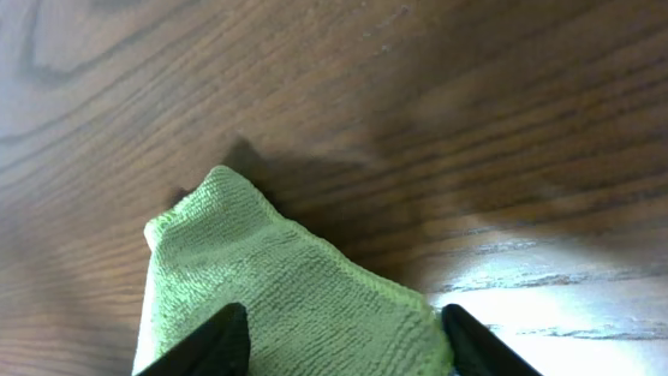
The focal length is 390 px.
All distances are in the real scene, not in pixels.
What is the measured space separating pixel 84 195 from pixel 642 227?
276 mm

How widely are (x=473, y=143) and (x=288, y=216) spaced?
78 millimetres

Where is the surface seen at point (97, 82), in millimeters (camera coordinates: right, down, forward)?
(-127, -57, 211)

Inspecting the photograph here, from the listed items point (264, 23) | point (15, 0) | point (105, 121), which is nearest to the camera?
point (264, 23)

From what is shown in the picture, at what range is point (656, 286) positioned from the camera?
97mm

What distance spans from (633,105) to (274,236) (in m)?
0.110

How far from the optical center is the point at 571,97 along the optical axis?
0.098 metres

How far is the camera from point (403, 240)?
0.132m

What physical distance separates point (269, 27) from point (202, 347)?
11.5 centimetres

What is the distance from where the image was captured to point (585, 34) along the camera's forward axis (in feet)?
0.309

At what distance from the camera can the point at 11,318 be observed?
372mm

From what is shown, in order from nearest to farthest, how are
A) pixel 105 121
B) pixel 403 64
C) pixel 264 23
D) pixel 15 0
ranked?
pixel 403 64 < pixel 264 23 < pixel 105 121 < pixel 15 0

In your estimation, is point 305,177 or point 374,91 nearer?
point 374,91

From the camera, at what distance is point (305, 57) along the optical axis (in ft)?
0.453

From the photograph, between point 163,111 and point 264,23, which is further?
point 163,111

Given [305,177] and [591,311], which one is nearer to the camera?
[591,311]

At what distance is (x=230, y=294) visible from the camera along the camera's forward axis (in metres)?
0.122

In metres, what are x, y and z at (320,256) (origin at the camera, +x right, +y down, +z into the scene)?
(-0.004, 0.022, 0.123)

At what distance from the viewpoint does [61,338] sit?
1.030ft

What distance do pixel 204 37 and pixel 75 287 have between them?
0.730 feet

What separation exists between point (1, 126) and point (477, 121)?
338 millimetres

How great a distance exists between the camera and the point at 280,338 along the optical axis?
0.103m

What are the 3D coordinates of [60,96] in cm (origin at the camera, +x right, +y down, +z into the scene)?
(-16.4, -5.5, 23.5)
